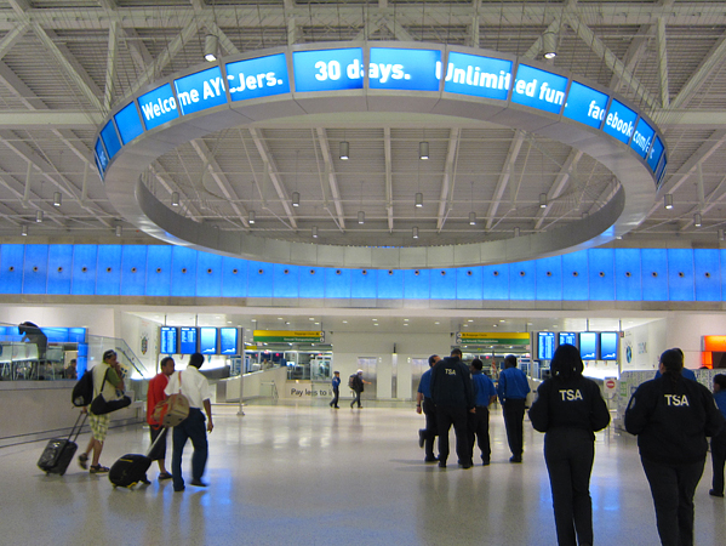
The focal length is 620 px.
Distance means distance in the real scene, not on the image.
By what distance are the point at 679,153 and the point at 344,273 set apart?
596 inches

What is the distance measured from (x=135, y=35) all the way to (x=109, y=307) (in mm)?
18455

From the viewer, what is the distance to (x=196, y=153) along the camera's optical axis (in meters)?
19.6

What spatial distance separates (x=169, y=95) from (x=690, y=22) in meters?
9.25

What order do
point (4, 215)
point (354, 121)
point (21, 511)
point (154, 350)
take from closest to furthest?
point (21, 511) < point (354, 121) < point (4, 215) < point (154, 350)

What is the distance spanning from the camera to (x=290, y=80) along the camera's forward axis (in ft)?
22.9

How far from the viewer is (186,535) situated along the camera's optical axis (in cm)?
492

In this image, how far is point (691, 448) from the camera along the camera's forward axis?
13.8 feet

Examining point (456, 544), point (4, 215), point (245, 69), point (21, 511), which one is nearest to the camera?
point (456, 544)

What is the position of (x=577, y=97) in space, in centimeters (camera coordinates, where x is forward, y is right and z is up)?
(754, 258, 211)

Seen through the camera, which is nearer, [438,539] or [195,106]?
[438,539]

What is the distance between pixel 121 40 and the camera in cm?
1246

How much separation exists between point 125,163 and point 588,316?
23.6 meters

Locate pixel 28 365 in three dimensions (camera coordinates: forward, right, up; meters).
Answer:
(12.02, -6.50, -1.80)

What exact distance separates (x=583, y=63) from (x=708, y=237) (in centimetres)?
1886

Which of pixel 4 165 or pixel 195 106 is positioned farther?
pixel 4 165

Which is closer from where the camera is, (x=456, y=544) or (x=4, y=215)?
(x=456, y=544)

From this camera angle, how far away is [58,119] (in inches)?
433

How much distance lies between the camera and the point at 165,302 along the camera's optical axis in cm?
2882

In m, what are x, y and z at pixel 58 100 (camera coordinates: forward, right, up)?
(15.90, -7.70, 4.37)

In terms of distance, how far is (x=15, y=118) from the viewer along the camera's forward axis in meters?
11.1

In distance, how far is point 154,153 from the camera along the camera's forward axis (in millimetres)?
8721

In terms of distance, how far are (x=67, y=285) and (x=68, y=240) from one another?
2.13 metres
